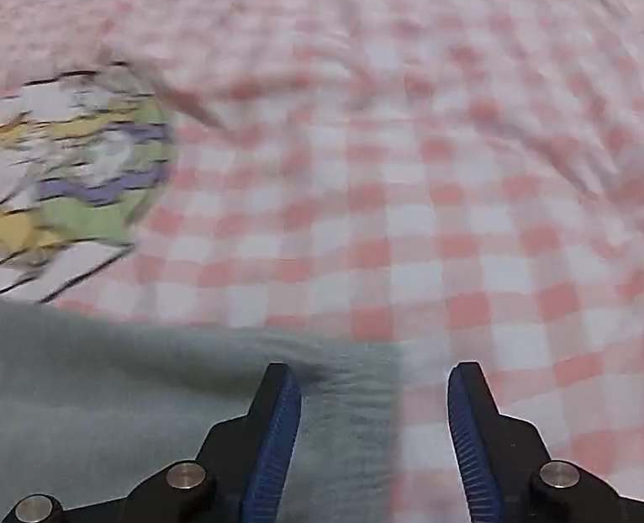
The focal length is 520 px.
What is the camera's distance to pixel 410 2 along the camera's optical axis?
0.37 meters

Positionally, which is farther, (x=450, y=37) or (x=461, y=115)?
(x=450, y=37)

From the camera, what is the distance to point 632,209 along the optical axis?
0.23 m

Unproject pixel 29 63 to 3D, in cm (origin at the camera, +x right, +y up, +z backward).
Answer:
(-29.7, 19.2, -43.1)

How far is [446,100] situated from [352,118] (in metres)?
0.06

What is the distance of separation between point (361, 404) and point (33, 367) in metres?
0.14

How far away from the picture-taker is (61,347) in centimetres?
19.5

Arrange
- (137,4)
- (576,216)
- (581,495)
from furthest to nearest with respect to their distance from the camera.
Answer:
(137,4) → (576,216) → (581,495)

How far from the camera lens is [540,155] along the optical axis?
251mm

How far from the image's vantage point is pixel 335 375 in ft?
0.55

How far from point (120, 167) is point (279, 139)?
9.9 centimetres

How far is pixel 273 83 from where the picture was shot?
313 millimetres

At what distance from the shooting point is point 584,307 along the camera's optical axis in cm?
18.5

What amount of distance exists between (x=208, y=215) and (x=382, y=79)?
0.449 feet

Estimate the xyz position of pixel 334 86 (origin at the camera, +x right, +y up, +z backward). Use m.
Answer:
(0.006, 0.107, -0.306)

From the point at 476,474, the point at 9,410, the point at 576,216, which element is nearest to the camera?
the point at 476,474

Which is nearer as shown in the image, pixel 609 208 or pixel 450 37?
pixel 609 208

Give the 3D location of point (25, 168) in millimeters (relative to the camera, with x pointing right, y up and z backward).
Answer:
(-197, 59, -298)

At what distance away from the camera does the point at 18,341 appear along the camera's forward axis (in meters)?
0.20

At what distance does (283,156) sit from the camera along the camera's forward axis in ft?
0.93

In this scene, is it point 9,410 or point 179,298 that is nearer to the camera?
point 9,410

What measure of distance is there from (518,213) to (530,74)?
0.13 metres

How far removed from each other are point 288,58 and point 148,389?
0.780 feet
